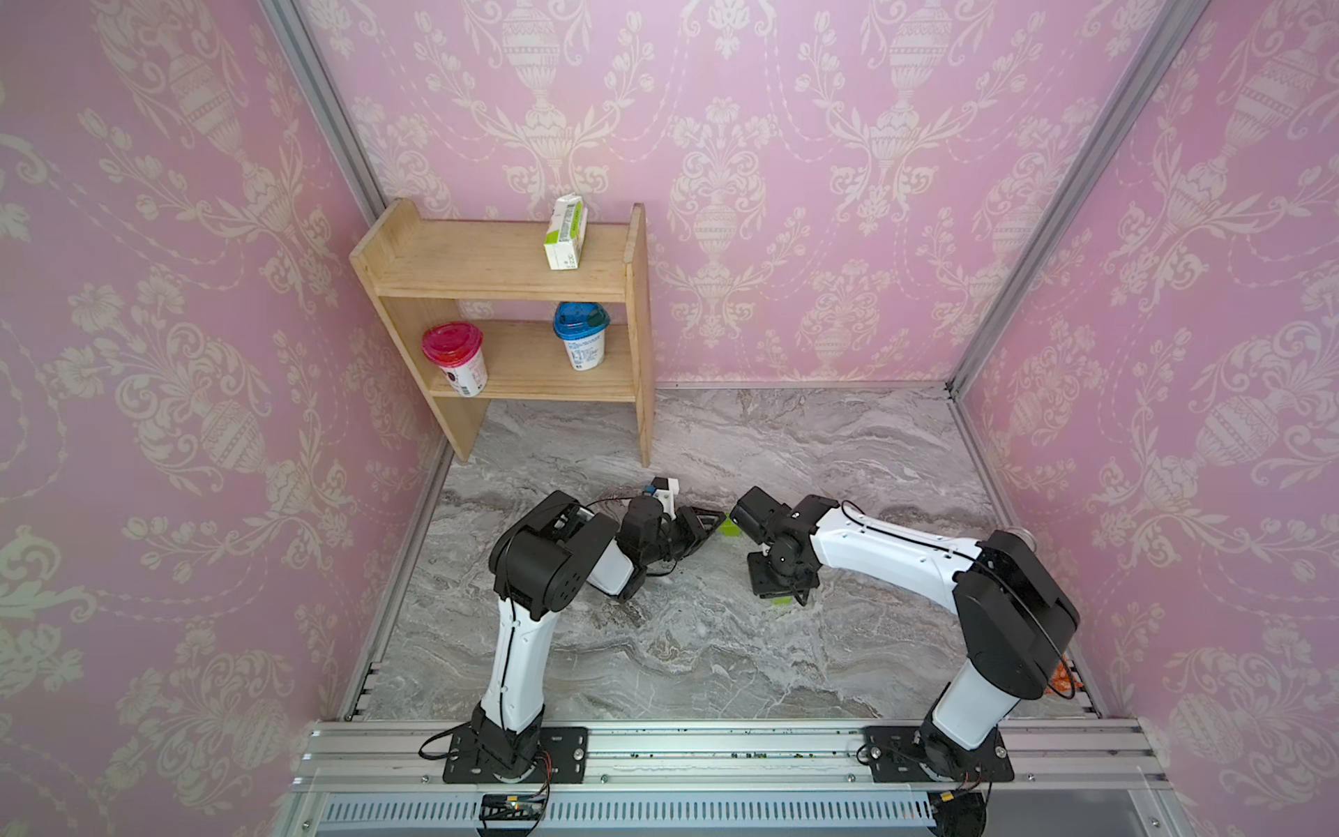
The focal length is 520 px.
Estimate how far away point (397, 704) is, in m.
0.81
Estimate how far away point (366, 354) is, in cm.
90.8
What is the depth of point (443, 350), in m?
0.84
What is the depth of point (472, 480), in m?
1.07
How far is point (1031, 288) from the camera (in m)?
1.02
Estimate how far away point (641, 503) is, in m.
0.83
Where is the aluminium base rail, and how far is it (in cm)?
(716, 778), 74.3 cm
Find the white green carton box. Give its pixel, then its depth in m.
(563, 239), 0.763 m
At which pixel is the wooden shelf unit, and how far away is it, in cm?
(476, 312), 110.6 cm
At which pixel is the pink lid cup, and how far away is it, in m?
(456, 347), 0.842 m
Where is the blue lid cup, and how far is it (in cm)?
(581, 325), 88.9 cm
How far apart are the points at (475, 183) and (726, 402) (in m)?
0.66
